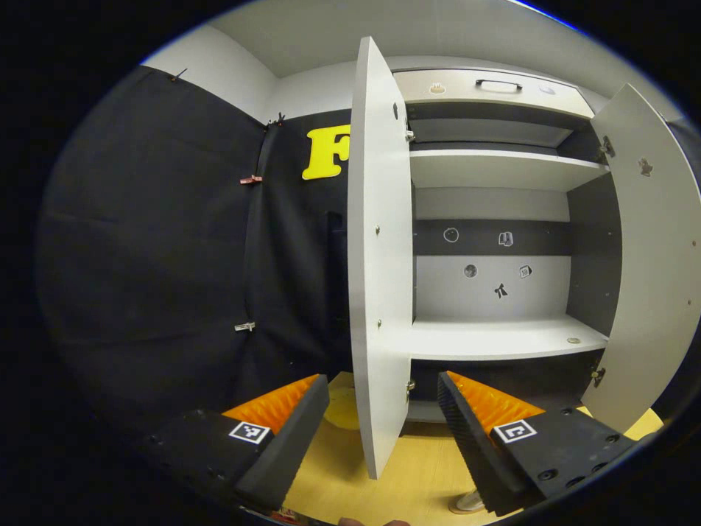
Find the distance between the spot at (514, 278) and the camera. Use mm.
It's roughly 559 millimeters from the lens.
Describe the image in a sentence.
A fisheye view past two gripper fingers with orange parts shows an open white cabinet with mostly empty shelves, next to black fabric with a yellow letter F on it.
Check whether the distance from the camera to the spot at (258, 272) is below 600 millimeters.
No.
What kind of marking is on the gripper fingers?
Each one has a square black-and-white fiducial-style tag.
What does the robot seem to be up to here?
It looks like it's working at a cupboard, possibly opening or closing its doors.
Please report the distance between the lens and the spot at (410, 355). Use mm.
Looks like 413 millimeters.
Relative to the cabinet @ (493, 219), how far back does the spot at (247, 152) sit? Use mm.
Estimated 351 millimeters.
